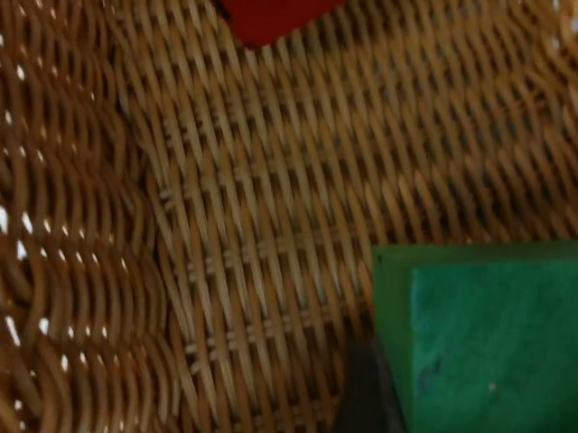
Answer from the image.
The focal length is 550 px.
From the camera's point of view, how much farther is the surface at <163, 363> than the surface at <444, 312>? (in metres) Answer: The surface at <163, 363> sits 0.070 meters further back.
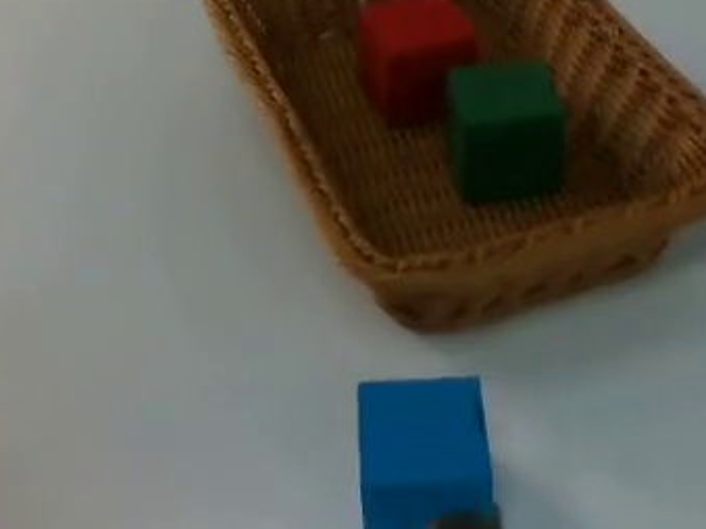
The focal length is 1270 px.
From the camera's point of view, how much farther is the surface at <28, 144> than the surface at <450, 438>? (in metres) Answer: The surface at <28, 144> sits 0.223 meters further back.
